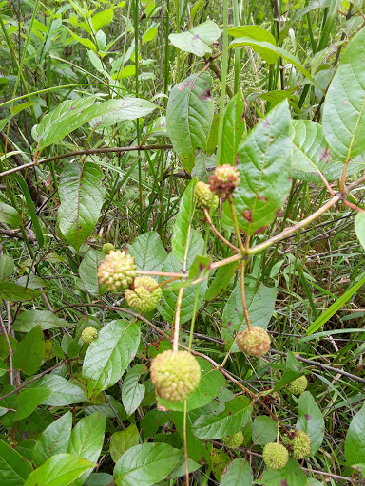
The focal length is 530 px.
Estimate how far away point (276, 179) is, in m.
0.266
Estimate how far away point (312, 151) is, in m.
0.358
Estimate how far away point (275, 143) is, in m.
0.263
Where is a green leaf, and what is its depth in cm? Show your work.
Pixel: (262, 173)
Edge pixels: (246, 233), (282, 102)
Size in pixels = sqrt((282 - 246)^2 + (233 - 102)^2) = 136 px
Real size ≈ 6.9 cm
Depth = focal length * real size / size in pixels = 530 * 6.9 / 136 = 26.9 cm
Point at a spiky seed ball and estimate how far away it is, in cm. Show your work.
Pixel: (175, 375)
Edge pixels: (171, 350), (178, 401)
Size in pixels = sqrt((178 - 171)^2 + (401 - 350)^2) = 51 px
Real size ≈ 2.4 cm
Depth = focal length * real size / size in pixels = 530 * 2.4 / 51 = 24.9 cm
